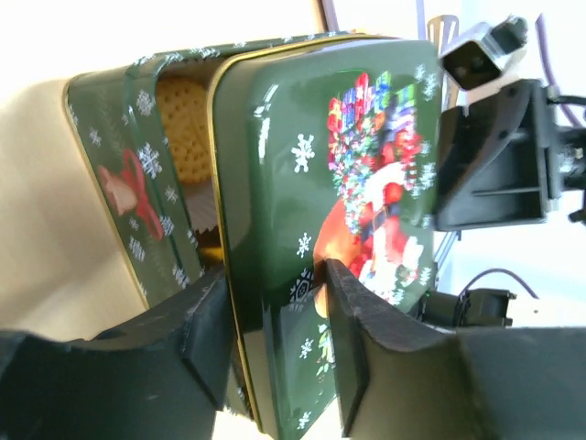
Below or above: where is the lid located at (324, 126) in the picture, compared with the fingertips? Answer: above
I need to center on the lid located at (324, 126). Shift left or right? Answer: right
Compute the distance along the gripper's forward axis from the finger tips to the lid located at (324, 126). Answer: 0.028 m
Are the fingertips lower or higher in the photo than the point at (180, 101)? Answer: lower
